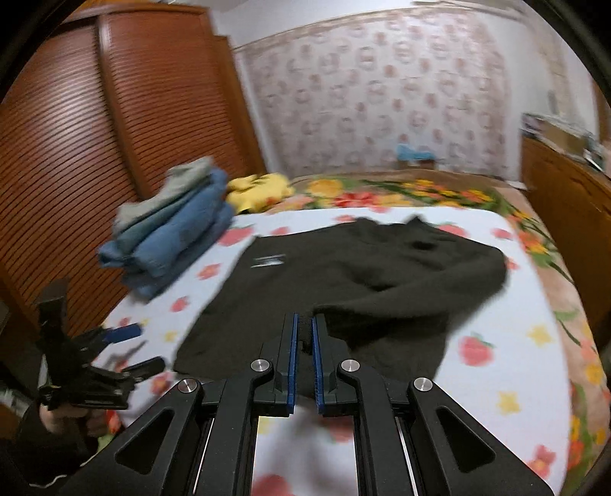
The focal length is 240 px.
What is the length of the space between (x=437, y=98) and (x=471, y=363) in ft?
6.74

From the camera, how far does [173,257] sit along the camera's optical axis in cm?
40.0

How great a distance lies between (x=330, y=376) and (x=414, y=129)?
2084mm

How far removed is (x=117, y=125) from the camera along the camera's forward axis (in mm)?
645

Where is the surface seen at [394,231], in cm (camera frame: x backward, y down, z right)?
(-36.0, -3.8, 13.7)

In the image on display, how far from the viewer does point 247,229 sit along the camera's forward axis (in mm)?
538

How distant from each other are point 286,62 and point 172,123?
4.776 feet

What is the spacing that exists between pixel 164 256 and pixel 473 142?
7.022 feet

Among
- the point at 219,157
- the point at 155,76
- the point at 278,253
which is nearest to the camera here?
the point at 278,253

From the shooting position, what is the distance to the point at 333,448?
0.427ft

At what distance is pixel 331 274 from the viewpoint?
0.31 meters

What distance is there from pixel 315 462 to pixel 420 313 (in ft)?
0.49

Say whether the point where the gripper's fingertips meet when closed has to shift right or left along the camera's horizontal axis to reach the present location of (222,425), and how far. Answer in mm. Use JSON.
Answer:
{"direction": "left", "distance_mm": 23}

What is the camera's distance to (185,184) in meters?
0.42

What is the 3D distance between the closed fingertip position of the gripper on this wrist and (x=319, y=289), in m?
0.16

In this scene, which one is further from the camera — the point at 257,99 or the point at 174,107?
the point at 257,99

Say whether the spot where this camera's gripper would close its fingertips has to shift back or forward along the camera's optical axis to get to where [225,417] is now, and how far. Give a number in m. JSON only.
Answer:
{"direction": "back", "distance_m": 0.075}

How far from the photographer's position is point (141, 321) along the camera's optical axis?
0.31 m

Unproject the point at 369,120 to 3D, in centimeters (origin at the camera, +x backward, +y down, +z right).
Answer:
(-176.0, -111.8, 53.2)

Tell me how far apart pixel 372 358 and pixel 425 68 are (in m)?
2.13

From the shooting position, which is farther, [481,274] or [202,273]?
[202,273]

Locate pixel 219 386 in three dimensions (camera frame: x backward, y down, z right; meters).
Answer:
(-0.069, 0.042, -0.028)

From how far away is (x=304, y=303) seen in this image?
0.27 m

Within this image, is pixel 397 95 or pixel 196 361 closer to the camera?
pixel 196 361

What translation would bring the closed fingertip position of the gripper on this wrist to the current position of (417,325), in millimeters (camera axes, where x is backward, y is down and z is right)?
(-66, 25, 99)

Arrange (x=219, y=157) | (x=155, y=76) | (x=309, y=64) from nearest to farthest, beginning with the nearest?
1. (x=155, y=76)
2. (x=219, y=157)
3. (x=309, y=64)

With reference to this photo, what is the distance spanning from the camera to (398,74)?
1.46 m
